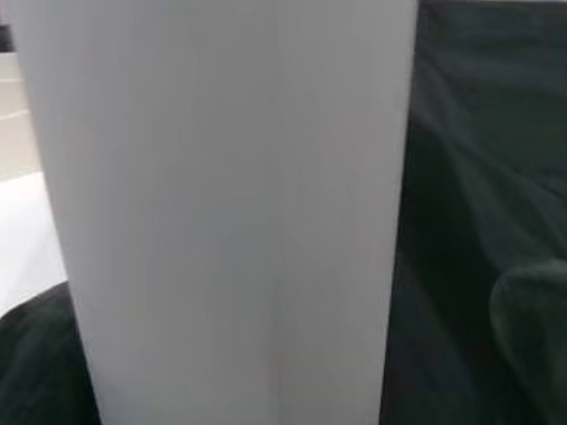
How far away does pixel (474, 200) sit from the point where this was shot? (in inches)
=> Pixel (474, 200) sits about 9.7 inches away.
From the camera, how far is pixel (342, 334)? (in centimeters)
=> Somewhere near 6.2 centimeters.
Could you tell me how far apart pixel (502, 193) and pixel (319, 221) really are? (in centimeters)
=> They're about 21.4 centimeters apart.
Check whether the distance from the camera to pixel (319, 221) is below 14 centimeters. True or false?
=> true
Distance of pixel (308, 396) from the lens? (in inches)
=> 2.5 inches or so.
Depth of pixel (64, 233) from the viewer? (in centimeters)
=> Estimated at 6.0 centimeters.
